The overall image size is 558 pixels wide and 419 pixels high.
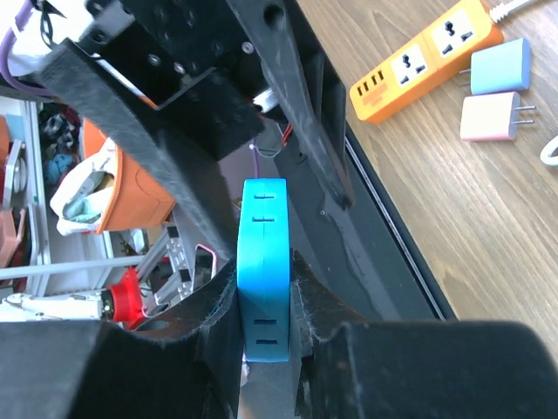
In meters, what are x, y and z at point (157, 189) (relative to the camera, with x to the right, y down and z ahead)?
(-0.268, -0.048, 0.748)

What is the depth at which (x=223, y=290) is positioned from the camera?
98 millimetres

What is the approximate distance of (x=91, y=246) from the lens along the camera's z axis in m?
2.18

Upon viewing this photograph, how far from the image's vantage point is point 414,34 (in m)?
0.40

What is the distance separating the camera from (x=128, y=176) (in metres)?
0.69

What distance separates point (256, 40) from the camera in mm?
139

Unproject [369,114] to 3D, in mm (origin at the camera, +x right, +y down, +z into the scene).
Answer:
(105, -115, 408)

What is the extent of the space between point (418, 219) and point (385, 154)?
91mm

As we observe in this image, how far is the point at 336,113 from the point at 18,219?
2180 mm

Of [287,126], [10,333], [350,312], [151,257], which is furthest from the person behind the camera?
[151,257]

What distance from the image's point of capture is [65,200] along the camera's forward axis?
2.465ft

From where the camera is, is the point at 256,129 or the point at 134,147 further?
the point at 256,129

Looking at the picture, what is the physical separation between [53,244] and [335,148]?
7.484 feet

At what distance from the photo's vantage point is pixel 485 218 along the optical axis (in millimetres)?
344

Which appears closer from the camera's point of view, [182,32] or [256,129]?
[182,32]

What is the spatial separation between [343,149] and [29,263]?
214.6 cm

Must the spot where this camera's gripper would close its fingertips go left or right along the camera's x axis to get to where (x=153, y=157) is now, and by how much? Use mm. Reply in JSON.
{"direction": "left", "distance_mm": 54}

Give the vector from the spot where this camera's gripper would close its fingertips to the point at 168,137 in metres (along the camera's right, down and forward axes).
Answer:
(-0.051, -0.057, 0.024)

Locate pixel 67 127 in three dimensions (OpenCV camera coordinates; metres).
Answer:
(-1.417, -0.559, 2.268)

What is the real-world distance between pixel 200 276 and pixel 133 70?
2.070 feet

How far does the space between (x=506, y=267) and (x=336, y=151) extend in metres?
0.27

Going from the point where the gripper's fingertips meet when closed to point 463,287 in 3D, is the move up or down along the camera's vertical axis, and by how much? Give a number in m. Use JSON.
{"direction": "down", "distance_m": 0.061}

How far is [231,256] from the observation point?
0.16 metres

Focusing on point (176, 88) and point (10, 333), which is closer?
point (10, 333)

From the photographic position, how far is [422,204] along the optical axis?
394 mm

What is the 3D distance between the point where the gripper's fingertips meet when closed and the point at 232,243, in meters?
0.03

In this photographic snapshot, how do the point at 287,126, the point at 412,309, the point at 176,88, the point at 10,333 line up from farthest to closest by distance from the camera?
1. the point at 287,126
2. the point at 412,309
3. the point at 176,88
4. the point at 10,333
